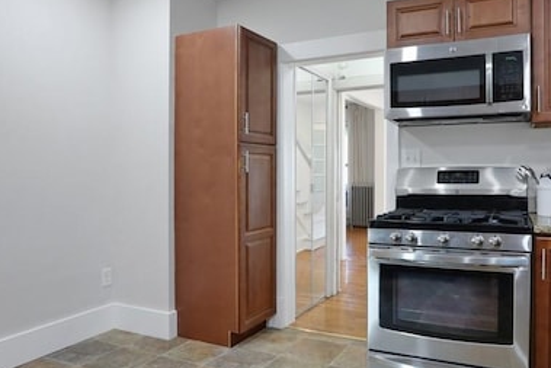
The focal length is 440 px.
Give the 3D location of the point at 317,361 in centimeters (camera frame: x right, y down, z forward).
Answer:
(28, 112, 277)

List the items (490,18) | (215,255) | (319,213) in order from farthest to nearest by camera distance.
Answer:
(319,213)
(215,255)
(490,18)

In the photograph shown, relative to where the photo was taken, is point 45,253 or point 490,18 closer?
point 490,18

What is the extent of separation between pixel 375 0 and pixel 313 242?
207 centimetres

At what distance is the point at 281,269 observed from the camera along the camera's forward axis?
3408 millimetres

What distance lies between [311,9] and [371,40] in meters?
0.57

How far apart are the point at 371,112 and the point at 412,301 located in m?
6.66

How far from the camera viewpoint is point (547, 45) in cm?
218

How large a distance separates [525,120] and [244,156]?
5.81 ft

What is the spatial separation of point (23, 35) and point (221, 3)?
4.80 feet

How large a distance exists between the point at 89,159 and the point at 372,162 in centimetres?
596

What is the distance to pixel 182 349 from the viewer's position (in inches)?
120

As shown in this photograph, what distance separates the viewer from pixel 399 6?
8.36 feet

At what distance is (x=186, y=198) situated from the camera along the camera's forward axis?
10.6ft

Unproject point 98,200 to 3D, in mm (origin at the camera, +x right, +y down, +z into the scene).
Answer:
(-1320, 118, 3471)

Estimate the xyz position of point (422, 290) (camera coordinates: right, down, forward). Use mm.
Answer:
(760, 544, 2190)

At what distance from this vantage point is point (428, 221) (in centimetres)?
215

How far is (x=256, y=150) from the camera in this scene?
317 cm

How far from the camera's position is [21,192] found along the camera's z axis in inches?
116

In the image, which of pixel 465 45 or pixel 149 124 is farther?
pixel 149 124

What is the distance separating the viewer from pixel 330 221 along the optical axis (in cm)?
402

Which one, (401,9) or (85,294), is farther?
(85,294)

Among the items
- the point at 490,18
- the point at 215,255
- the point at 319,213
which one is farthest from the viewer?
the point at 319,213
